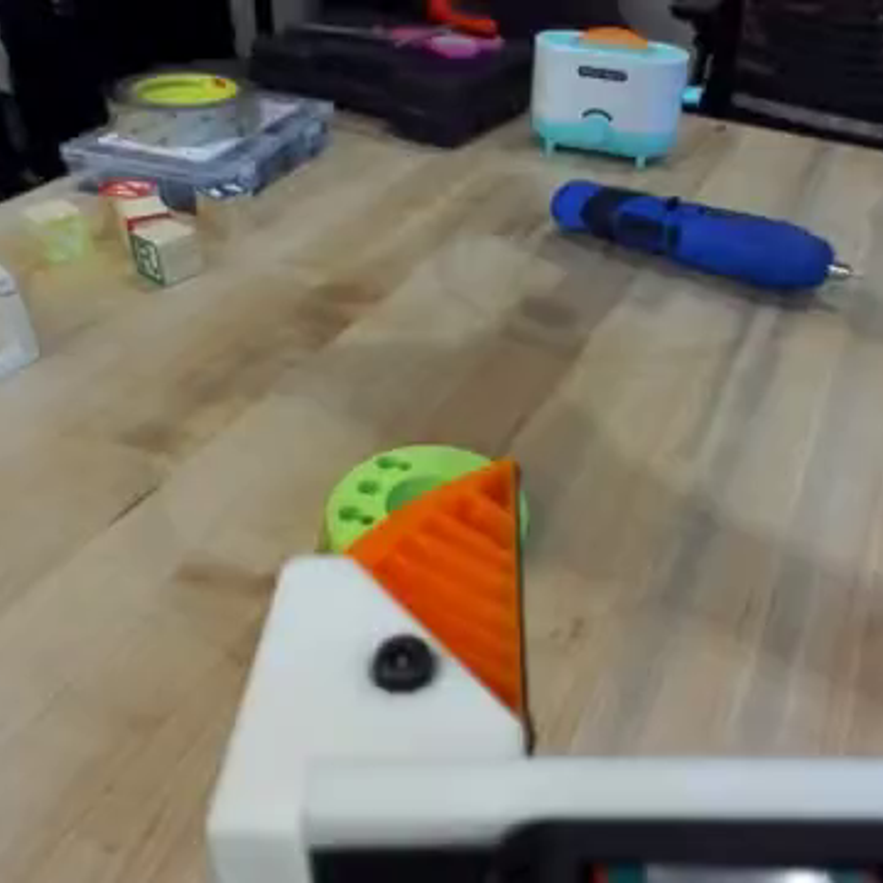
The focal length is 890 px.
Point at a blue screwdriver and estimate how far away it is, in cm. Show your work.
Position in the image: (756, 248)
Edge pixels: (552, 198), (852, 273)
Apparent size = √((852 − 552)² + (273 − 198)²) = 309 px
Physical size ≈ 22.2 cm
Depth = focal length × physical size ÷ apparent size = 890 × 22.2 ÷ 309 = 63.9 cm
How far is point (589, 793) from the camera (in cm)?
10.0
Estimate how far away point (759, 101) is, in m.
1.702
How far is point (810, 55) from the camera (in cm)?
161.8
